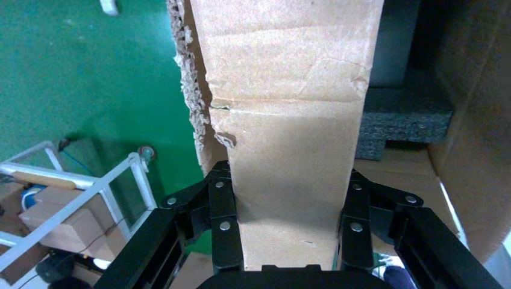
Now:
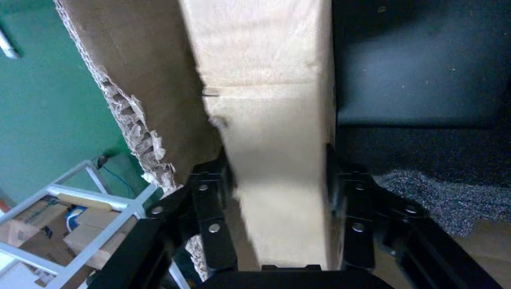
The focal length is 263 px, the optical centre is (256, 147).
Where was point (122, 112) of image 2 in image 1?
[171, 10]
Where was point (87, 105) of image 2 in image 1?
[54, 84]
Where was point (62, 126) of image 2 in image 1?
[21, 105]
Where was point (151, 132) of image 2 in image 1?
[184, 28]
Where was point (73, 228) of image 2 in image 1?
[29, 206]
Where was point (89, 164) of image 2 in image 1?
[50, 145]
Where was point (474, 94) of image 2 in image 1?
[389, 62]
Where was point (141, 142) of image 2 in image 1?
[178, 33]
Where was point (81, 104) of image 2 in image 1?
[46, 83]
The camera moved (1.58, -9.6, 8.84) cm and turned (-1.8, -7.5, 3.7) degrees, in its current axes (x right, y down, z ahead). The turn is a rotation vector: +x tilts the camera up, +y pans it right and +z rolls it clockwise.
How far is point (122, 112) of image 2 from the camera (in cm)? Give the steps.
Same point in image 1: (171, 10)
Lens distortion: small
Without the rotation = (171, 10) rotated by (1.8, 7.5, -3.7) degrees = (198, 9)
Disparity in y = 9 - 112 = -103 px
Pixels from centre = 9 - 147 = -138 px
Depth = (focal length * move down - pixels from centre * move ahead) / disparity = (263 * (-9.6) - (-138) * 8.84) / (-103) = (-2524.8 - (-1219.92)) / (-103) = -1304.88 / (-103) = 12.7 cm
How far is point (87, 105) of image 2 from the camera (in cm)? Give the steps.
Same point in image 1: (54, 84)
Lens distortion: small
Without the rotation = (54, 84) rotated by (1.8, 7.5, -3.7) degrees = (99, 92)
Disparity in y = 92 - 105 = -13 px
Pixels from centre = 92 - 147 = -55 px
Depth = (focal length * move down - pixels from centre * move ahead) / disparity = (263 * (-9.6) - (-55) * 8.84) / (-13) = (-2524.8 - (-486.2)) / (-13) = -2038.6 / (-13) = 156.8 cm
